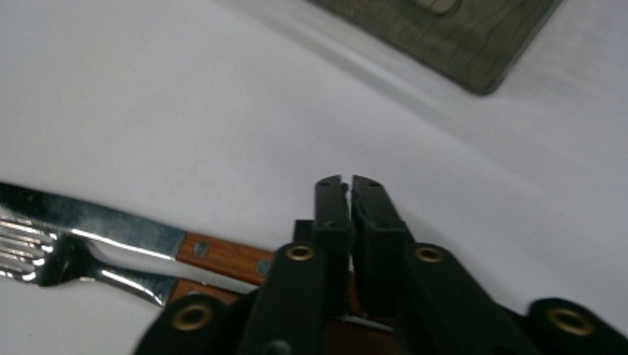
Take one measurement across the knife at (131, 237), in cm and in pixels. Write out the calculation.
Physical span ≈ 1.4 cm
Edges: (128, 249), (137, 216)
Span in pixels = sqrt((137 - 128)^2 + (249 - 216)^2) = 34 px
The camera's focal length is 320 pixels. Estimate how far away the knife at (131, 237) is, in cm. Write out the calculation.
Distance from the camera = focal length * physical span / span in pixels = 320 * 1.4 / 34 = 13.2 cm
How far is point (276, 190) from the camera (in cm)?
14.9
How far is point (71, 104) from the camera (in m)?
0.175
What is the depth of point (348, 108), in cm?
16.8
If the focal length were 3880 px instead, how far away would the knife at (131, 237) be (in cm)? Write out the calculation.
Distance from the camera = focal length * physical span / span in pixels = 3880 * 1.4 / 34 = 159.8 cm
